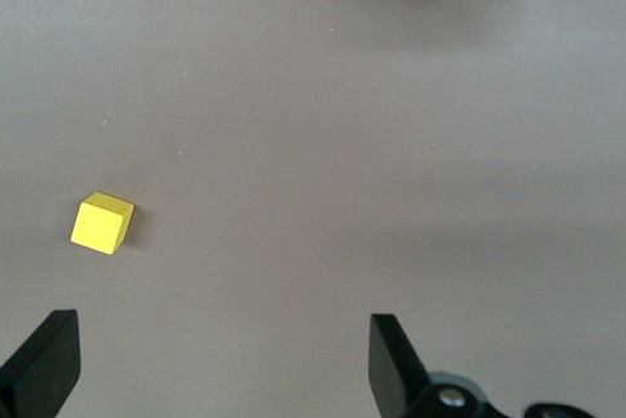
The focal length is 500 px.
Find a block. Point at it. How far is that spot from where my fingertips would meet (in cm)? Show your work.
Where the fingertips would meet: pixel (229, 326), depth ~ 16.4 cm
Block: pixel (101, 222), depth ~ 55.3 cm
Forward = object depth - fingertip depth = 55.3 - 16.4 = 38.9 cm
Right of the fingertips ~ -16.8 cm
Down from the fingertips ~ 2.6 cm
Total distance = sqrt(forward**2 + right**2 + down**2) = sqrt(38.9**2 + (-16.8)**2 + 2.6**2) = 42.5 cm
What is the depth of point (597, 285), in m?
0.611
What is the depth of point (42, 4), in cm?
56.1
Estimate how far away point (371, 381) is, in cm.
14.9
